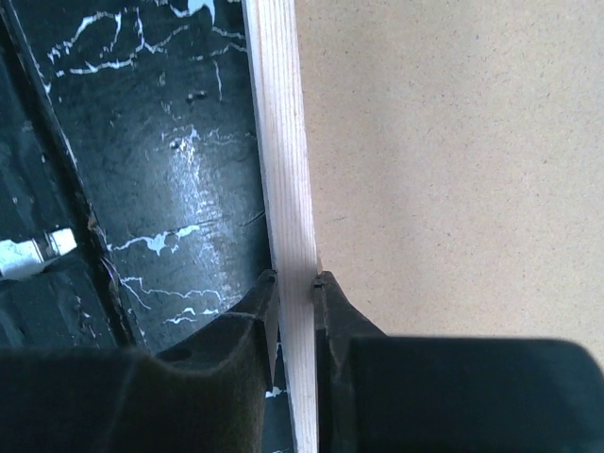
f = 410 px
[request] Need depth of point column 205, row 99 from the camera.
[reply] 184 millimeters.
[request] Judging by depth only, is point column 525, row 384 nearer to the viewer than point column 125, row 226?
[reply] yes
[request] How far apart, point to point, are point column 205, row 99 and point column 208, row 243?
[reply] Straight line: 66 millimeters.
